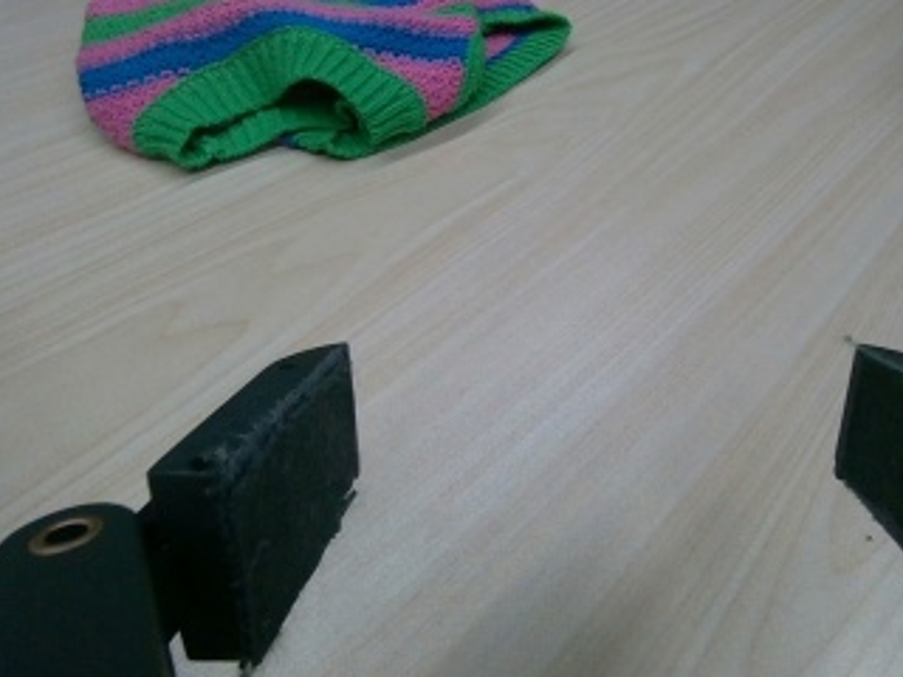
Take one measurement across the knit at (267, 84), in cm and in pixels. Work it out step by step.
True span ≈ 16.8 cm
Endpoints: (80, 84), (512, 84)
Apparent span = 512 − 80 = 432 px
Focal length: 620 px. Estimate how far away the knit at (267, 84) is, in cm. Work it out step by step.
Distance = focal length × true span ÷ apparent span = 620 × 16.8 ÷ 432 = 24.1 cm
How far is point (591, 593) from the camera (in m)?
0.140
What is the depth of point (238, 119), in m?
0.237
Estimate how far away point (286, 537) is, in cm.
7.4
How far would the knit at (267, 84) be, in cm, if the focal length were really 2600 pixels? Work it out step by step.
Distance = focal length × true span ÷ apparent span = 2600 × 16.8 ÷ 432 = 101.1 cm
